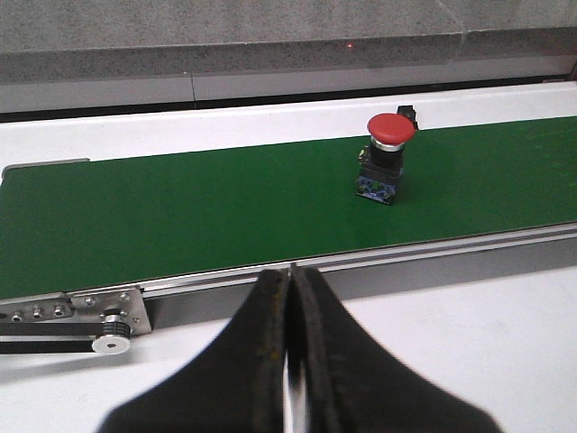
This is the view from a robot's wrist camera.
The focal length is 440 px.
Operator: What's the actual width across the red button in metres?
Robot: 0.037 meters
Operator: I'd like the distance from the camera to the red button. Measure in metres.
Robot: 0.352 meters
